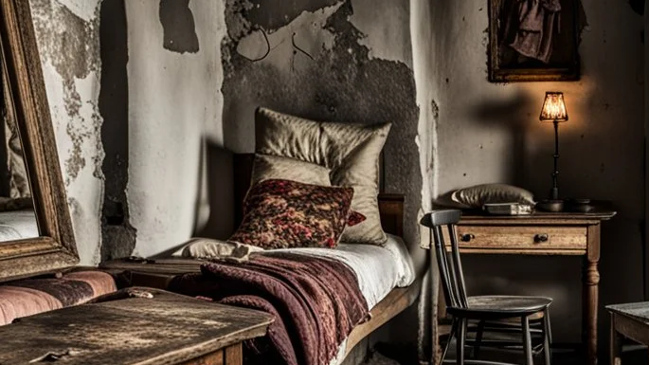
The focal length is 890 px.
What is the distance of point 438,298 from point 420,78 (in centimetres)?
121

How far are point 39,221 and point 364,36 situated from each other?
9.20ft

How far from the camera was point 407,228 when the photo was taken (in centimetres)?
497

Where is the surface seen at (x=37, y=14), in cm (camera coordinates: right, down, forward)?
(-93, -54, 282)

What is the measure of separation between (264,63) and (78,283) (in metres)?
2.81

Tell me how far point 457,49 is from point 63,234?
11.2 feet

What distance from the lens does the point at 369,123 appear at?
496cm

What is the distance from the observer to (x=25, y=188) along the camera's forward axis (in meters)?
2.52

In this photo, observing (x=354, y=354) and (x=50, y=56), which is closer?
(x=50, y=56)

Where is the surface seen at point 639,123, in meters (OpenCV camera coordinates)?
(1.76, -0.33, 5.26)

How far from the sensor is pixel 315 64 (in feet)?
16.6

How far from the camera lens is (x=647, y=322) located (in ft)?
12.1

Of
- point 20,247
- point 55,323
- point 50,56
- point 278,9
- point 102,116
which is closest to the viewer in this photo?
point 55,323

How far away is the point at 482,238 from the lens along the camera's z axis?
15.4 feet

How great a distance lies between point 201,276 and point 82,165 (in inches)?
23.2

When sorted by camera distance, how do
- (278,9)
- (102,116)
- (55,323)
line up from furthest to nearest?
(278,9)
(102,116)
(55,323)

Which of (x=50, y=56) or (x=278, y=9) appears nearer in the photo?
(x=50, y=56)

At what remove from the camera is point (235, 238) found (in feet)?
13.8

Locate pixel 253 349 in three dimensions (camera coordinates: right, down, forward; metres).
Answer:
(-0.22, 0.52, 2.79)

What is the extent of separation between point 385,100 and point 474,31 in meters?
0.87

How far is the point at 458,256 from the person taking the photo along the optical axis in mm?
4286

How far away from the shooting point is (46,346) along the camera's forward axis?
1.79 metres

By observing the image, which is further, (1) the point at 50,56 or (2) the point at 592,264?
(2) the point at 592,264
